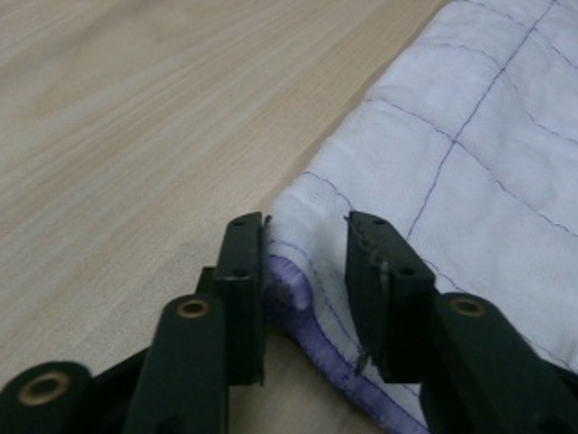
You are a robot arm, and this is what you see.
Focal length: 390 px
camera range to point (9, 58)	13.6 centimeters
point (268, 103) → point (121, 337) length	9.5 centimeters
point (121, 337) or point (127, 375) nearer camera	Point (127, 375)
